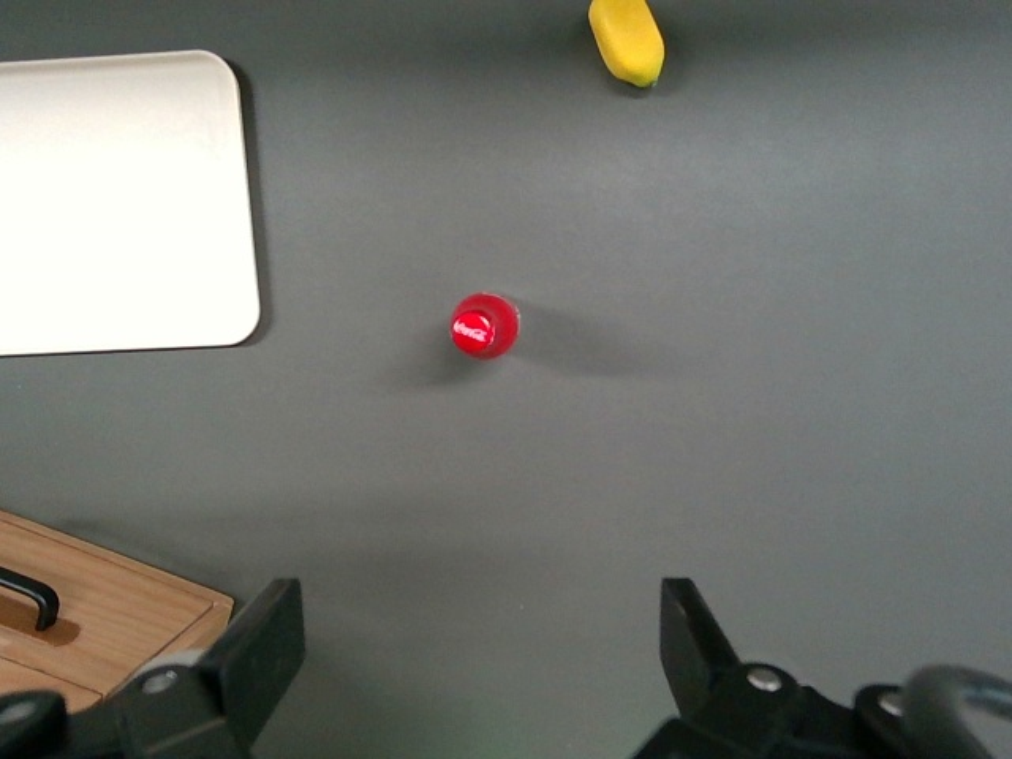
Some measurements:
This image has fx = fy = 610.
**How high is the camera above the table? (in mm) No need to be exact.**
569 millimeters.

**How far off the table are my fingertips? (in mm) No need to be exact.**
422 millimeters.

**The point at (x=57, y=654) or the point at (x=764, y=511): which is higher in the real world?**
The point at (x=57, y=654).

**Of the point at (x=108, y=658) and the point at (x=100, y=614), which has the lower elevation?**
The point at (x=100, y=614).

